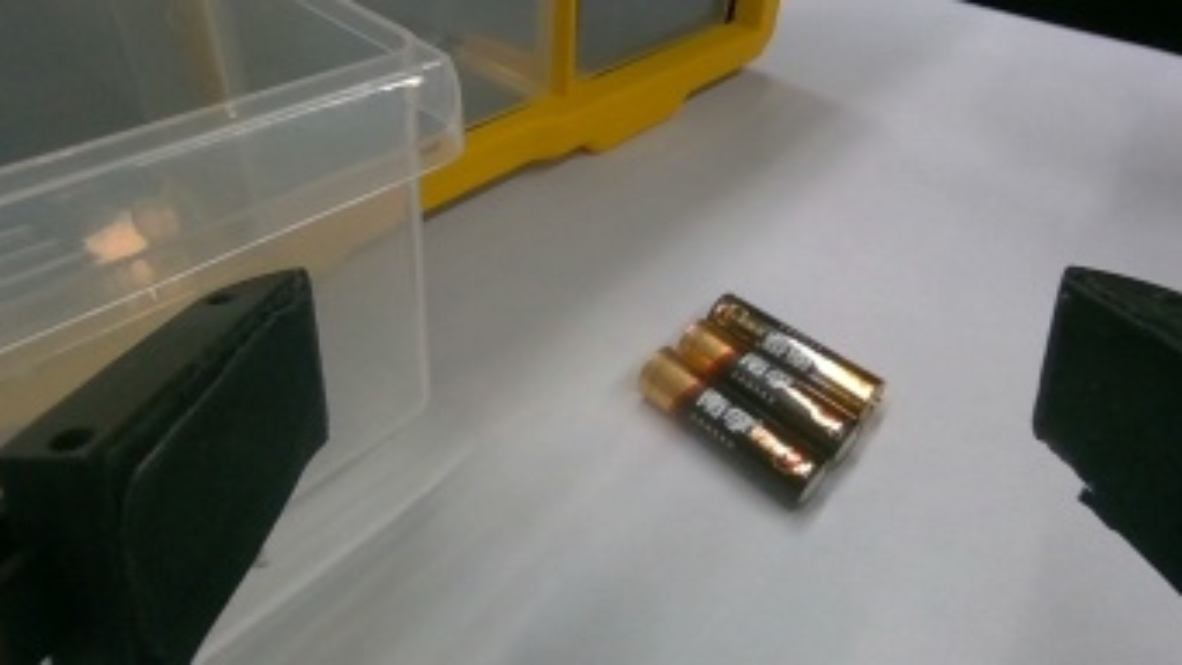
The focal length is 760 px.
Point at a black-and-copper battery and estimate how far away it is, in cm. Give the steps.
Position in the image: (764, 448)
Edges: (648, 361), (817, 489)
Size in pixels = √((817 - 648)² + (489 - 361)²) = 212 px
Physical size ≈ 5.1 cm
Distance from the camera = focal length · physical size / size in pixels = 760 · 5.1 / 212 = 18.3 cm
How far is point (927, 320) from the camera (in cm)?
23.1
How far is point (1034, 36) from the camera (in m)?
0.438
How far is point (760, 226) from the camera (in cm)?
26.4
